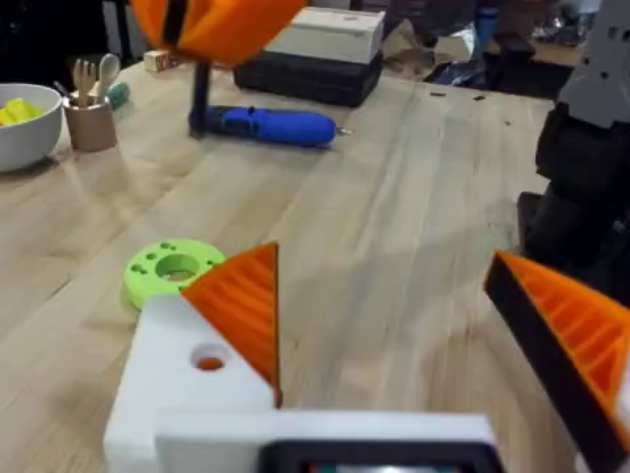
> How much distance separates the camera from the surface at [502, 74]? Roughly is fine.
165 cm.
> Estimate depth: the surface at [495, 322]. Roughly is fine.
41 cm.
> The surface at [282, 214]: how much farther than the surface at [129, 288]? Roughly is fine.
14 cm.
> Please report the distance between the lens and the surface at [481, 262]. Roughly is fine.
48 cm.
